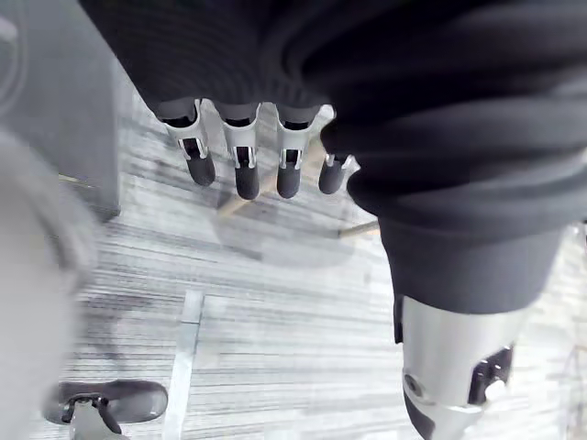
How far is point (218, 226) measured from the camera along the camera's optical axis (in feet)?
1.962

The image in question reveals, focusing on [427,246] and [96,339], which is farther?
[96,339]

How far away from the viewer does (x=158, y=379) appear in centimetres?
52.0

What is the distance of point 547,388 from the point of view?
1.183 m

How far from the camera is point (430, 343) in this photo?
82 mm

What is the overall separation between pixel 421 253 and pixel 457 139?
1.13 inches

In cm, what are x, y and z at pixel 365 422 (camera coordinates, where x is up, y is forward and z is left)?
(-49.2, 71.0, -16.5)

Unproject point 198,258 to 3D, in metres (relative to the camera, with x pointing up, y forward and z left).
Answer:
(-0.062, 0.573, 0.210)

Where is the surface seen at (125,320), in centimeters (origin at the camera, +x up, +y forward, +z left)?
(-16.5, 50.4, 31.7)

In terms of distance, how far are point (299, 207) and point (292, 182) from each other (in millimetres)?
519

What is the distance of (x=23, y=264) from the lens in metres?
0.124

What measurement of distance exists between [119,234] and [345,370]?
59.2cm

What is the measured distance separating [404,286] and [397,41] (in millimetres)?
61

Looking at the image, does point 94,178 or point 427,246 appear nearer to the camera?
point 427,246

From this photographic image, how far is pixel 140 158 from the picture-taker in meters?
0.530

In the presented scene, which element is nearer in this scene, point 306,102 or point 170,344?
point 306,102

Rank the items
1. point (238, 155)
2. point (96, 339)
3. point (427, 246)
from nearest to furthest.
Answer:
point (427, 246) → point (238, 155) → point (96, 339)

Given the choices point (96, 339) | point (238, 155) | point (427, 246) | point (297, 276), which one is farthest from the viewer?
point (297, 276)

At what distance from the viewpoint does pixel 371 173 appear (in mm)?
67

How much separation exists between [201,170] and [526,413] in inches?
58.59

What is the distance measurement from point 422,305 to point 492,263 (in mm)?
23

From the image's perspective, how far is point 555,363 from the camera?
1.253 meters

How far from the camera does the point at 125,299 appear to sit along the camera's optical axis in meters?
0.507
